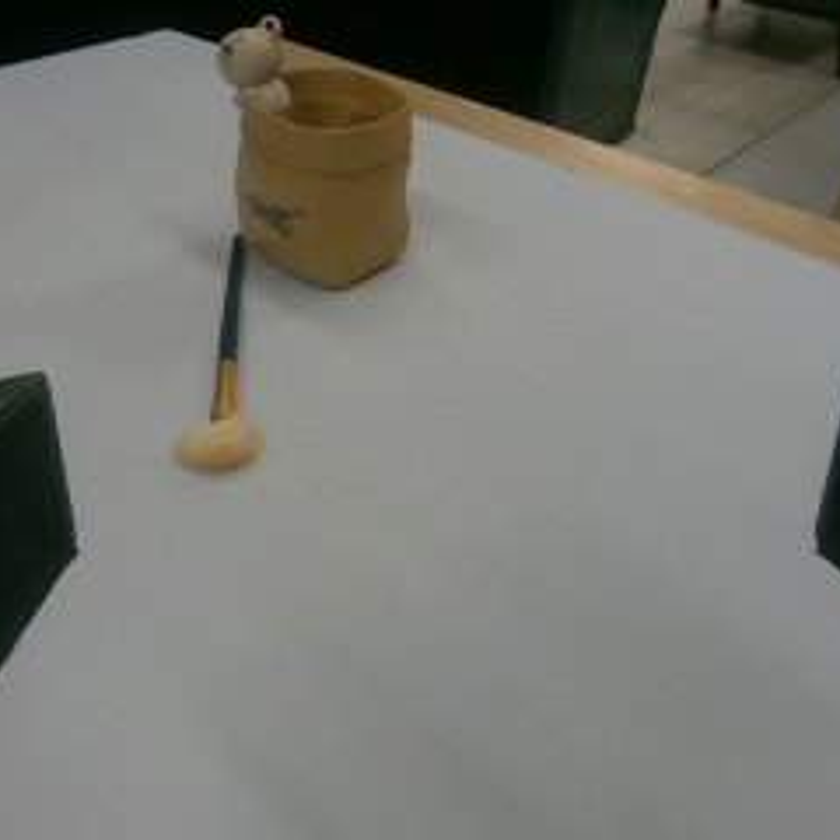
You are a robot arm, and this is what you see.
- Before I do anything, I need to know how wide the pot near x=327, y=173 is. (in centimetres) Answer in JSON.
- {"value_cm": 7.5}
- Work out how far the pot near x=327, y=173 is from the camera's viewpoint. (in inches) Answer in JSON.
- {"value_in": 12.5}
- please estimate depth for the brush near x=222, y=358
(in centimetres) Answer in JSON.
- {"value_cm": 30.8}
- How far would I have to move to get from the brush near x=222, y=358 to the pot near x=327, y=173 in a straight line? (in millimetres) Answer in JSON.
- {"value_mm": 90}
